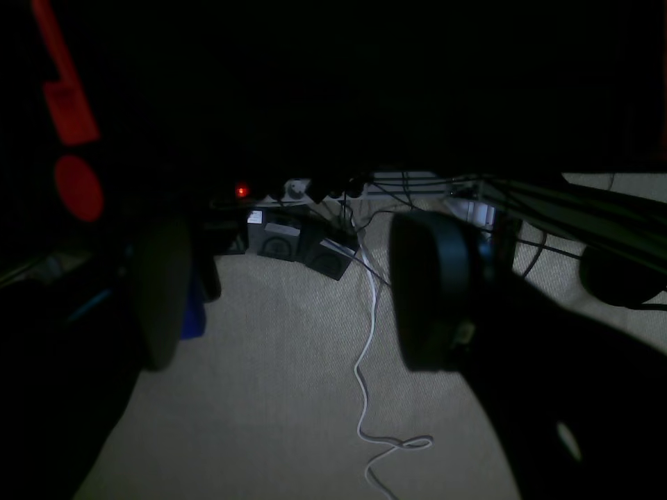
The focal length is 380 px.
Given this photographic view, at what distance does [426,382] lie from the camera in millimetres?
1127

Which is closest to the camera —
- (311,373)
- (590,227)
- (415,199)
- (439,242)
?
(439,242)

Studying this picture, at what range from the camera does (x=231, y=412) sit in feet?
3.845

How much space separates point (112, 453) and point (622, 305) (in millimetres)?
1620

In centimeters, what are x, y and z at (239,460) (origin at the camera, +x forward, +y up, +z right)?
(123.8, -71.2, -31.8)

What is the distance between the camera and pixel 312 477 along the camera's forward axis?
1.254m

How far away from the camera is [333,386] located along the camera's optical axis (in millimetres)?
1134

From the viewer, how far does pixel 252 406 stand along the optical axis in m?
1.162

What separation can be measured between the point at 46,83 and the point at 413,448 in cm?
133.0

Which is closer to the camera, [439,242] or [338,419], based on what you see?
[439,242]

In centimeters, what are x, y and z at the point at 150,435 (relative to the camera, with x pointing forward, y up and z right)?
(121.2, -62.8, -61.9)

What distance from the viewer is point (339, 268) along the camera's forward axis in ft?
3.041

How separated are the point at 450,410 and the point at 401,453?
0.221 meters

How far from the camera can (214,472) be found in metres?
1.256

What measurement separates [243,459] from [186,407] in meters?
0.269

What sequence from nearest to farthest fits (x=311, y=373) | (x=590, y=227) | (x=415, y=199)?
(x=590, y=227) < (x=415, y=199) < (x=311, y=373)

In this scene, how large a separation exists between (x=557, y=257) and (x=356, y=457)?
84.5 cm

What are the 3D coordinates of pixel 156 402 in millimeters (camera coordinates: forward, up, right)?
(1169, -496, -574)

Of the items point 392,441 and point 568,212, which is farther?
point 392,441

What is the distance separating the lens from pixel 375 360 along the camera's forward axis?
1104 millimetres

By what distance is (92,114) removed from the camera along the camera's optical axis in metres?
0.134

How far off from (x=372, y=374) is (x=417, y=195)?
557 millimetres

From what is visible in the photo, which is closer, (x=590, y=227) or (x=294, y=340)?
(x=590, y=227)
